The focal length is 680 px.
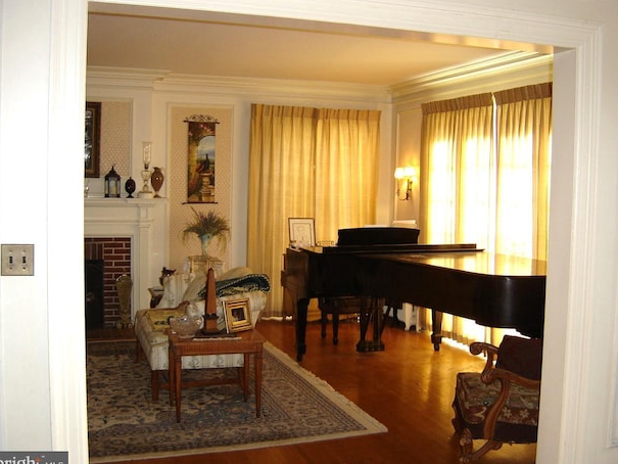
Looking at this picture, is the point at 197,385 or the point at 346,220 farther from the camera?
the point at 346,220

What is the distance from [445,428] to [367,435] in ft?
1.79

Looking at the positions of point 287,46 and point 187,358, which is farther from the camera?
point 287,46

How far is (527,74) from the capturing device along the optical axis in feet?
19.5

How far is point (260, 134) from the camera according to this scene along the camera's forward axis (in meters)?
7.83

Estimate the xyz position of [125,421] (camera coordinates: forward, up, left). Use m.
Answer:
(4.37, -1.22, 1.18)

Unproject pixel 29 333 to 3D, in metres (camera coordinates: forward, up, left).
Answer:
(2.36, -0.35, 0.97)

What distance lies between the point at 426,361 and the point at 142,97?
4063mm

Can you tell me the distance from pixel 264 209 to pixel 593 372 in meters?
5.10

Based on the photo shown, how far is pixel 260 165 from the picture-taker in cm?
785

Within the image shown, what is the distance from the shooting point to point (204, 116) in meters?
7.73

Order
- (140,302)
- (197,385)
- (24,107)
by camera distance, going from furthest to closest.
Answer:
(140,302)
(197,385)
(24,107)

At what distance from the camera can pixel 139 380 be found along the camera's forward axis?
5291mm

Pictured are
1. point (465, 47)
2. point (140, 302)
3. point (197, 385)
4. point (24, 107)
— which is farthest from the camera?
point (140, 302)

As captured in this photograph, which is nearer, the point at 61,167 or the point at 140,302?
the point at 61,167

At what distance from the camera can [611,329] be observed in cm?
321

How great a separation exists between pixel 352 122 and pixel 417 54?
2.04m

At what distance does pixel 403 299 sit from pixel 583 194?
1.96m

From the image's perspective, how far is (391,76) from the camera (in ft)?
24.1

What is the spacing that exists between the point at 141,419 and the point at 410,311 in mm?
3816

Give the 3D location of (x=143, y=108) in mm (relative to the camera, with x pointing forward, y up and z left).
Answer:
(7362, 1330, 1787)

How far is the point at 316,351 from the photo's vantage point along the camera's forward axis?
21.0 feet

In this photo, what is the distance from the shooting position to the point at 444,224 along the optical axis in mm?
7029
